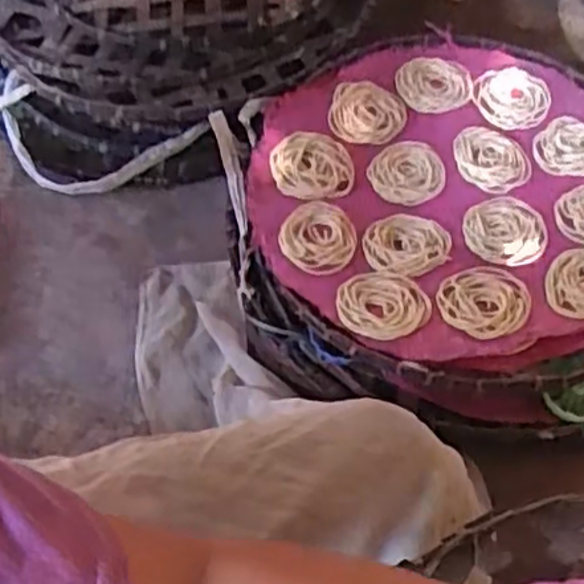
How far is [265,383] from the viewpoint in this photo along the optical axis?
682 millimetres

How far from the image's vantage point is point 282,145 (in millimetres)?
719

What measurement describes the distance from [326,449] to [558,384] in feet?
0.761

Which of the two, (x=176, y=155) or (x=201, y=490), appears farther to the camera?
(x=176, y=155)

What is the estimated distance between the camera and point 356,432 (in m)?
0.486

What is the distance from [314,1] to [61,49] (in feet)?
0.830

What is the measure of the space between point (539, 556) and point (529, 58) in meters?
0.544

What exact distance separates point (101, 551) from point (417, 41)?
649 mm

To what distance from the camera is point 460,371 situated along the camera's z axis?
0.605m

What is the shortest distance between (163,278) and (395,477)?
15.10 inches

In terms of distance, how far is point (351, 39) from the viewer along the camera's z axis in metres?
0.821

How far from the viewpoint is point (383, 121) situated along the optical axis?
29.53 inches

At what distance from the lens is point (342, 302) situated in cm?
63.9

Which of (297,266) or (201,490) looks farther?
(297,266)

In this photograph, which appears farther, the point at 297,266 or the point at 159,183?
the point at 159,183

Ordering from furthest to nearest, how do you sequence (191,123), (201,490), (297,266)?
(191,123)
(297,266)
(201,490)

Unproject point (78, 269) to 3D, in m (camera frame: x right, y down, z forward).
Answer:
(-0.203, -0.019, 0.788)

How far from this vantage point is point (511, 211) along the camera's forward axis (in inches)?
27.50

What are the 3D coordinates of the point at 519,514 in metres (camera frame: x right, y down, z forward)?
(0.122, 0.119, 0.414)

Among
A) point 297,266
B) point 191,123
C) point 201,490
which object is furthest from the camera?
point 191,123

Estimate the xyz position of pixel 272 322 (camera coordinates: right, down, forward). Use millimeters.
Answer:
(-15, 26, 661)

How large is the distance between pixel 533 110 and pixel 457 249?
0.615 ft

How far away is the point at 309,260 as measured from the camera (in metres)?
0.662
